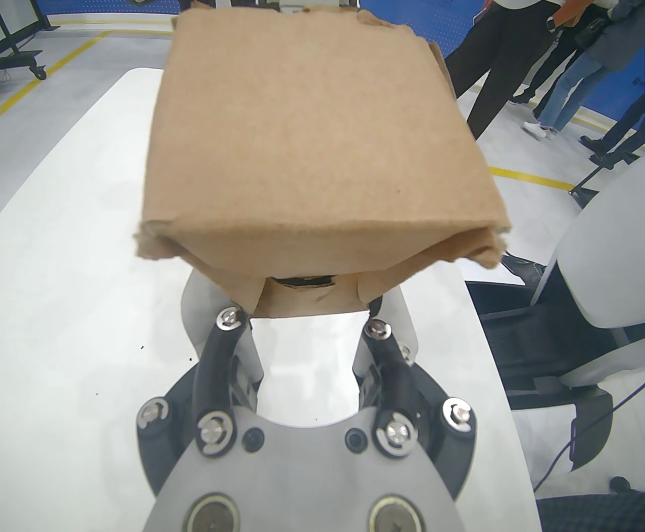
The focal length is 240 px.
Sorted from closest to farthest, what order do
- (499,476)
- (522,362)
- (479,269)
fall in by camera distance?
1. (499,476)
2. (522,362)
3. (479,269)

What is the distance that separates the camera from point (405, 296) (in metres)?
0.296

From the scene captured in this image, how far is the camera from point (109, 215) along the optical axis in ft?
0.913

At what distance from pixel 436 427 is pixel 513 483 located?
254mm

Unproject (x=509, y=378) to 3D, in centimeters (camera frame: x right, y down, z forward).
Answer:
(50.7, 27.1, 57.7)

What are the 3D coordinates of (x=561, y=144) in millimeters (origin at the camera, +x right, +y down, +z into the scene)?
(2463, -1224, 2132)

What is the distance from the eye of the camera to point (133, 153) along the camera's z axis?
13.36 inches

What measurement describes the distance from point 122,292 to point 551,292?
0.821 metres

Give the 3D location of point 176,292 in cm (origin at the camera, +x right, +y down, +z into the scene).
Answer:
(-13.6, 2.3, 24.5)

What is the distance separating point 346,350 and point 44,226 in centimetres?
36.7

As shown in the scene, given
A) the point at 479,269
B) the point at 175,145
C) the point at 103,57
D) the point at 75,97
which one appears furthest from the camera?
the point at 103,57

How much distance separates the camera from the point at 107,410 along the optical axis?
0.183 meters

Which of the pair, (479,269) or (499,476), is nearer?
(499,476)

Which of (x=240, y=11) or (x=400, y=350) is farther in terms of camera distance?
(x=400, y=350)

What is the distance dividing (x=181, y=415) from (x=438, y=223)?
0.086m

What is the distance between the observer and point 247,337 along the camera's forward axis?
8.8 cm

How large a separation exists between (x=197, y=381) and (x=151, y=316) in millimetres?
198

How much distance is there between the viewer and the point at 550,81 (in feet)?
7.952

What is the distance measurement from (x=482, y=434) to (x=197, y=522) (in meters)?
0.285

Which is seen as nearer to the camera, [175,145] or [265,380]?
[175,145]

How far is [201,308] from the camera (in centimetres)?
8.5

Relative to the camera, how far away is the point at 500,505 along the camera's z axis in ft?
0.619

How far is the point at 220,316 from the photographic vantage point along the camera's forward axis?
0.287 feet
